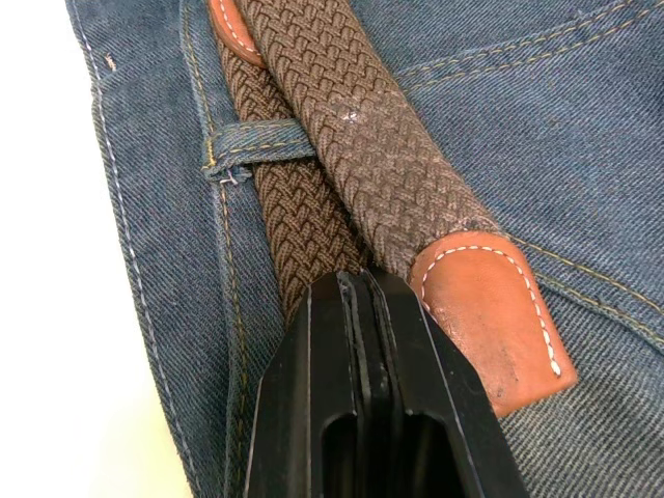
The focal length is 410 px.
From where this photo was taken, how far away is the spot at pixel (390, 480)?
6 cm
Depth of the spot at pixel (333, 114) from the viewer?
10 cm
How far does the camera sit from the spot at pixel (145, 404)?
10 cm
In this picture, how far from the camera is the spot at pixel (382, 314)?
7 cm
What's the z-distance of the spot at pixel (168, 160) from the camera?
12 cm
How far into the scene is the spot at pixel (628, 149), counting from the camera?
11 cm
